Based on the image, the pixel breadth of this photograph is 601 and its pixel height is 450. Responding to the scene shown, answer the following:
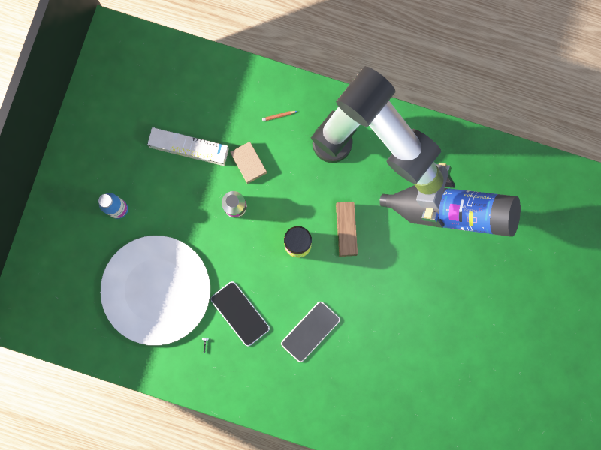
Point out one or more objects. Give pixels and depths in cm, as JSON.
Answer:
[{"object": "block", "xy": [346, 229], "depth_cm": 230.3}, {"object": "bottle", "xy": [113, 205], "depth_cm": 222.7}]

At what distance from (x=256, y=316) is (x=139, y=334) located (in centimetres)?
28.8

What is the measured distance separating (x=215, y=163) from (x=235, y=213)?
164 mm

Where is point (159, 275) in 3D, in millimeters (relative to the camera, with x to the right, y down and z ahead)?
(-347, 125, 2337)

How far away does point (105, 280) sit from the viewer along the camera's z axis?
91.52 inches

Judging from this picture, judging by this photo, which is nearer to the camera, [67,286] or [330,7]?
[67,286]

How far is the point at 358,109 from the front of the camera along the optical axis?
171.2 centimetres

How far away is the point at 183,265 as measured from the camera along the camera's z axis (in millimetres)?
2336

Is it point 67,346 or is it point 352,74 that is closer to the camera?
point 67,346

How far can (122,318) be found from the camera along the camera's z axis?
7.607ft

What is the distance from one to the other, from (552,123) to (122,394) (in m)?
1.62

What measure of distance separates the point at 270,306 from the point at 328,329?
0.507 feet

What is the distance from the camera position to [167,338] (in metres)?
2.31

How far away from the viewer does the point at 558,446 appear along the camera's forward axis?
2.29m

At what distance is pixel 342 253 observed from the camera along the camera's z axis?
229.7 centimetres

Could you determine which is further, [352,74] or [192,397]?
[352,74]

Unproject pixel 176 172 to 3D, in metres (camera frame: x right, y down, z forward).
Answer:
(-0.310, -0.130, 2.369)

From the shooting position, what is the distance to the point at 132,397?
9.755 feet
